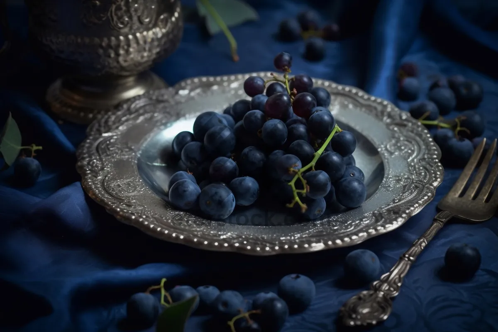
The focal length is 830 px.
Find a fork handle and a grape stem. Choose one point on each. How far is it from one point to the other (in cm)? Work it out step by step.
Fork handle: pixel (387, 282), depth ≈ 46.1 cm
Grape stem: pixel (306, 168), depth ≈ 48.0 cm
Difference in the image plane ≈ 7.7 cm
Depth difference = 48.0 − 46.1 = 1.9 cm
Distance = √(difference in the image plane² + depth difference²) = √(7.7² + 1.9²) = 7.9 cm
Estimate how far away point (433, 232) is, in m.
0.501
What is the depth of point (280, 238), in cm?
46.7
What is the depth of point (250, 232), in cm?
47.6
